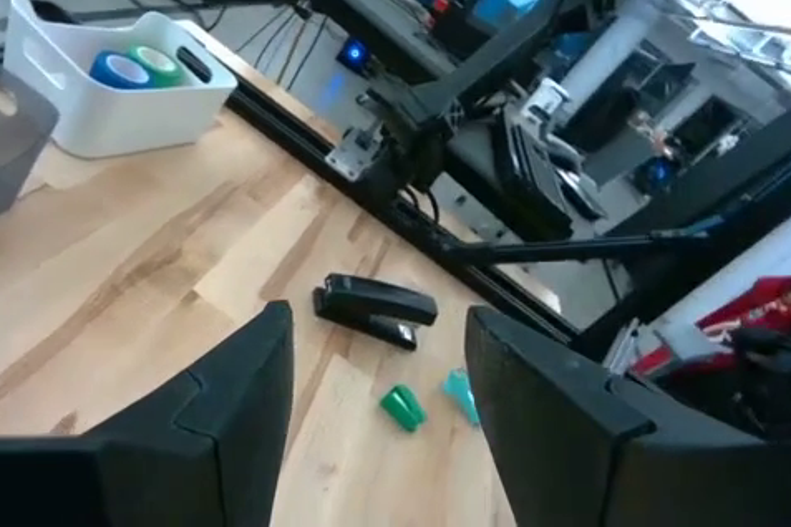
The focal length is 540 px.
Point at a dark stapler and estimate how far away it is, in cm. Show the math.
Location: (370, 305)
Endpoints: (364, 332), (383, 282)
Apparent size = sqrt((383 - 364)^2 + (332 - 282)^2) = 53 px
True size: about 5.6 cm
Depth = focal length * true size / apparent size = 540 * 5.6 / 53 = 57.1 cm
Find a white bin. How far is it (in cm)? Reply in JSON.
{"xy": [116, 121], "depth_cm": 50.5}
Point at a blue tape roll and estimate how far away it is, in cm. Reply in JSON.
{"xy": [116, 70], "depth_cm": 55.8}
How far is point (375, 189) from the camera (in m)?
0.769
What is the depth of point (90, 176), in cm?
49.5
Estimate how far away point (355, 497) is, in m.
0.409
